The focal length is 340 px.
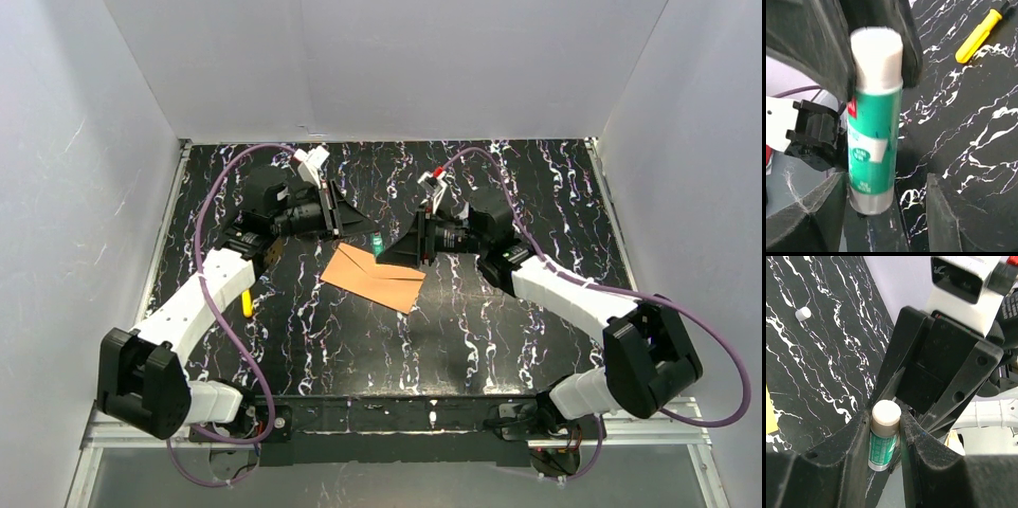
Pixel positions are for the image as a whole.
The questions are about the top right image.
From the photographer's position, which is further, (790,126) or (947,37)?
(947,37)

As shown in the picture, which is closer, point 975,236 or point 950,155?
point 975,236

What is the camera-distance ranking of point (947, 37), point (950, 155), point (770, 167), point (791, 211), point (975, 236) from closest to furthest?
point (975, 236), point (791, 211), point (950, 155), point (947, 37), point (770, 167)

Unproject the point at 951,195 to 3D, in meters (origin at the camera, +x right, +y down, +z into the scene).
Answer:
(0.020, 0.023, 0.109)

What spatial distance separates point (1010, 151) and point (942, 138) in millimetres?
109

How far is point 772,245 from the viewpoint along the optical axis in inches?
2.67

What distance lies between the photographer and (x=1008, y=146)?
14.71 inches

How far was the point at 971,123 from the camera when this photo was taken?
0.429 m

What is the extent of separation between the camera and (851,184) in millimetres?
139

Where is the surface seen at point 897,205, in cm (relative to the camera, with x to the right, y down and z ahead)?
(0.9, 11.4, 47.3)

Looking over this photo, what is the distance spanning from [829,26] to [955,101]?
0.379 metres

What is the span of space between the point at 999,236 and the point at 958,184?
34.1 centimetres

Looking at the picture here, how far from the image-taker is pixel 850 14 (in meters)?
0.140

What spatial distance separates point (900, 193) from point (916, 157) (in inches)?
2.22

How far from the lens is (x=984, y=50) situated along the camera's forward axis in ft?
1.511

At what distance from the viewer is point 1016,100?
389 mm

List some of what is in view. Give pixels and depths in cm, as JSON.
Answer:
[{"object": "yellow-handled screwdriver", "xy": [983, 33], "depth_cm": 46.0}]

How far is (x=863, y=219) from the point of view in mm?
521
